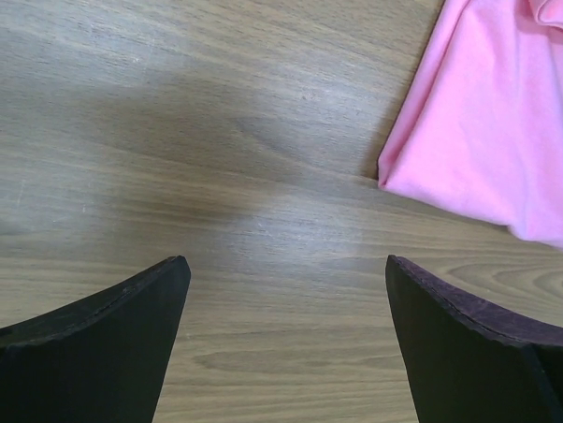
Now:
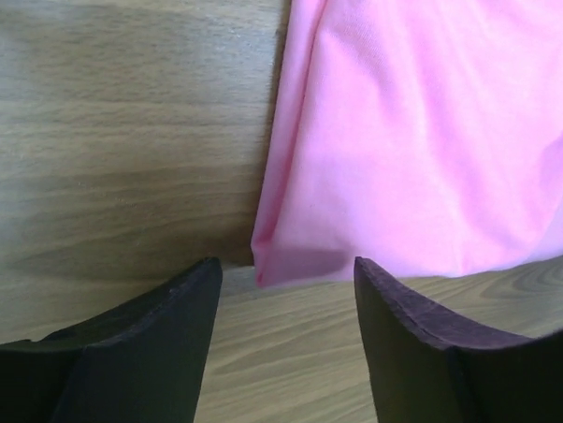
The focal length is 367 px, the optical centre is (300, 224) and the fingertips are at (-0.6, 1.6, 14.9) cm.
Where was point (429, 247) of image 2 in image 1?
[507, 200]
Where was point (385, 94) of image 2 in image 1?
[499, 66]
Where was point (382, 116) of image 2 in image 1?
[494, 83]
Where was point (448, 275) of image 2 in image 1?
[517, 233]
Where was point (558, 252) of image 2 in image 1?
out of view
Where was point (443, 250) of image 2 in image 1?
[517, 207]
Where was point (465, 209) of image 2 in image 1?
[538, 180]
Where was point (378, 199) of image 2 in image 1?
[477, 146]
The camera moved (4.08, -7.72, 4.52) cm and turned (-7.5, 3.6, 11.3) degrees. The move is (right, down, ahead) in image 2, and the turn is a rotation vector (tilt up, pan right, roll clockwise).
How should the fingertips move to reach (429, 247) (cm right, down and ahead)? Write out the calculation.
In image 1: (507, 200)
Lens distortion: small
Without the rotation = (507, 200) rotated by (7.5, -3.6, -11.3) degrees = (469, 115)
Disparity in y = 115 - 247 = -132 px
Pixels from centre = 115 - 224 = -109 px
Depth = (focal length · move down - pixels from centre · move ahead) / disparity = (367 · (-7.72) - (-109) · 4.52) / (-132) = (-2833.24 - (-492.68)) / (-132) = -2340.56 / (-132) = 17.7 cm
Right of the camera = (x - centre x) · depth / focal length = (429 - 300) · 17.7 / 367 = 6.2 cm
Down from the camera = (y - centre y) · depth / focal length = (247 - 224) · 17.7 / 367 = 1.1 cm
From the fingertips = (right, down, depth) - fingertips = (6.2, 1.1, 17.7) - (-0.6, 1.6, 14.9) = (6.8, -0.5, 2.8) cm
If I closed now, would that point be between the fingertips? no
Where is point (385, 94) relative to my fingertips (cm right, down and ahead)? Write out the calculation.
In image 1: (499, 66)
Lens distortion: small
Without the rotation = (499, 66) rotated by (7.5, -3.6, -11.3) degrees = (443, -25)
Disparity in y = -25 - 94 = -119 px
Pixels from centre = -25 - 224 = -249 px
Depth = (focal length · move down - pixels from centre · move ahead) / disparity = (367 · (-7.72) - (-249) · 4.52) / (-119) = (-2833.24 - (-1125.48)) / (-119) = -1707.76 / (-119) = 14.4 cm
Right of the camera = (x - centre x) · depth / focal length = (385 - 300) · 14.4 / 367 = 3.3 cm
Down from the camera = (y - centre y) · depth / focal length = (94 - 224) · 14.4 / 367 = -5.1 cm
From the fingertips = (right, down, depth) - fingertips = (3.3, -5.1, 14.4) - (-0.6, 1.6, 14.9) = (3.9, -6.7, -0.5) cm
If I closed now, would that point be between the fingertips? no
